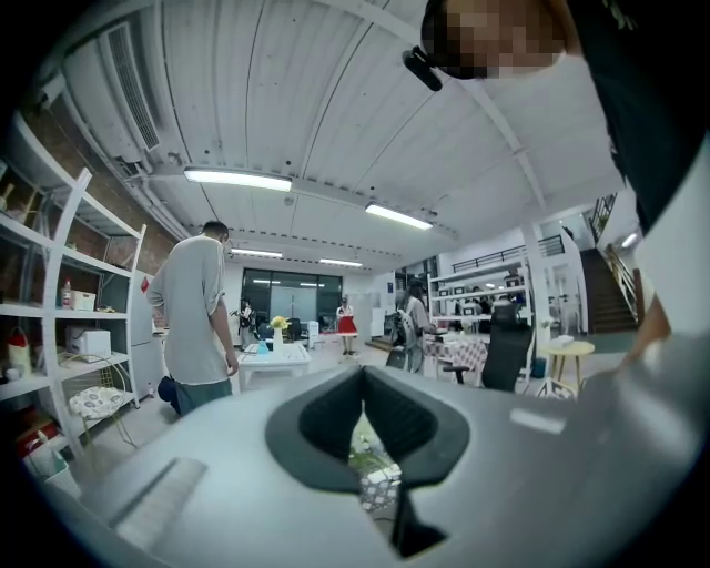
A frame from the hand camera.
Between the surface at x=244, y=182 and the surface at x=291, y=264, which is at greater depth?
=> the surface at x=291, y=264
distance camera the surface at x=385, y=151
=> about 1.6 metres
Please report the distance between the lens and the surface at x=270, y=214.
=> about 2.7 metres
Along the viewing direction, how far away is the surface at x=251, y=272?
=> about 4.3 metres
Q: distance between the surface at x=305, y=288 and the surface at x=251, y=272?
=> about 1.7 metres
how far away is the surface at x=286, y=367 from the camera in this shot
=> about 1.2 metres
